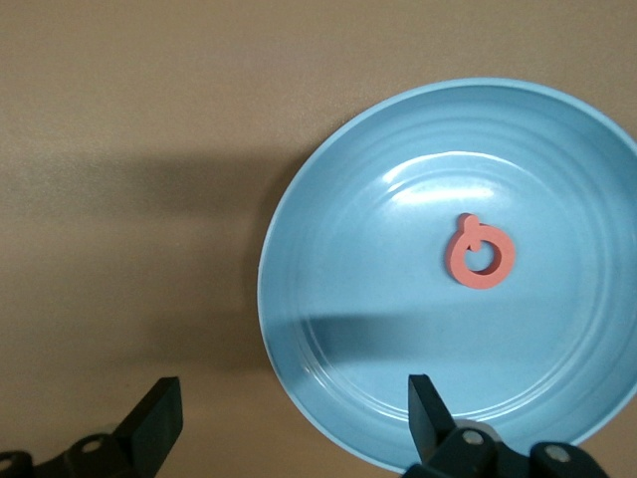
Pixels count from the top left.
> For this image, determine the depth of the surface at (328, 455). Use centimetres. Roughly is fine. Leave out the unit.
23
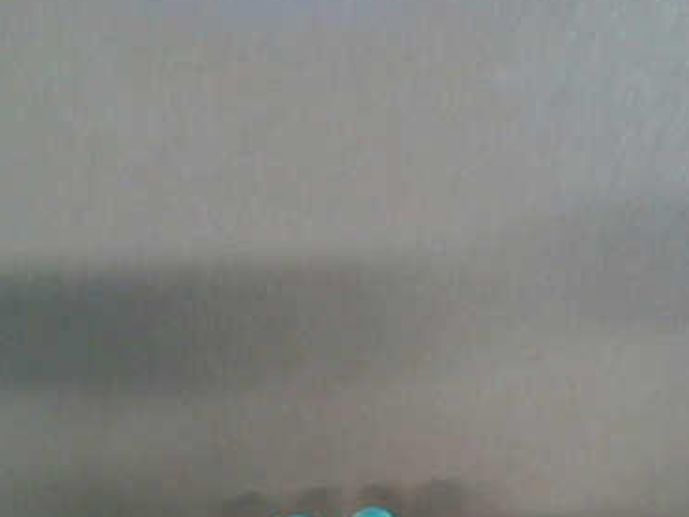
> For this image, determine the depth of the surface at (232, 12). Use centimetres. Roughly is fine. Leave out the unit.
17
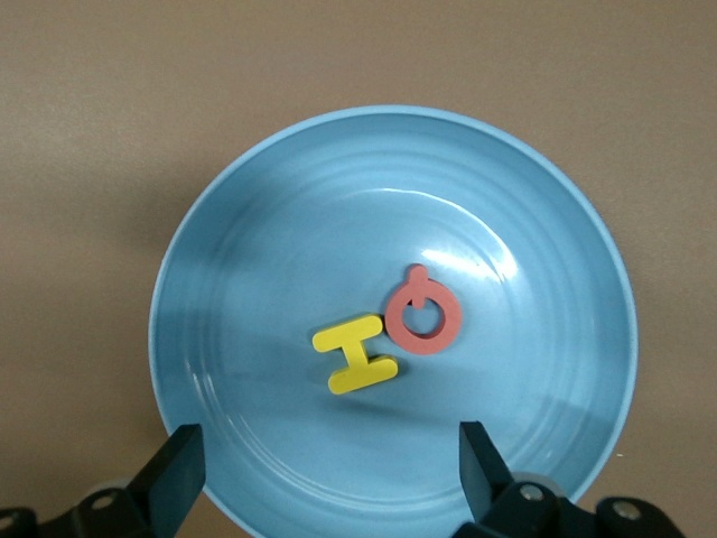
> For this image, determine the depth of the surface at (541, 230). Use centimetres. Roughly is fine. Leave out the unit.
18
